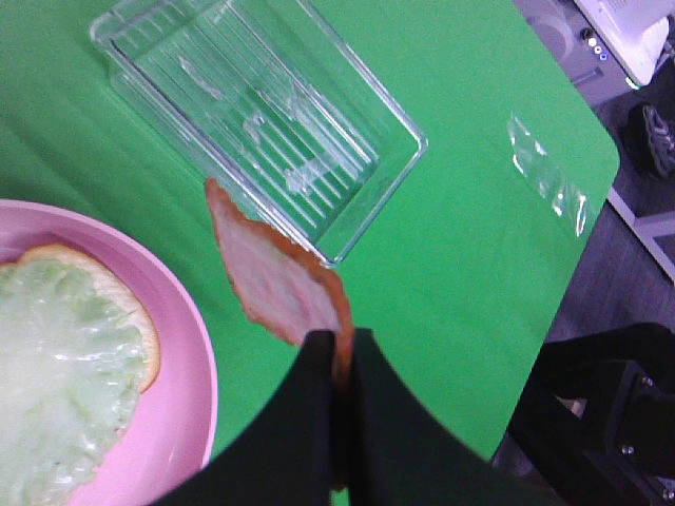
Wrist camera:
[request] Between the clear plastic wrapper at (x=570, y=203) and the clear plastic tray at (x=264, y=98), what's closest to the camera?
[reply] the clear plastic tray
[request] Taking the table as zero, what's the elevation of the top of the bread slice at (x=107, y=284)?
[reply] about 3.4cm
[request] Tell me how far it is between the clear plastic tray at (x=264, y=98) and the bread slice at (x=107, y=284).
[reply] about 17.3cm
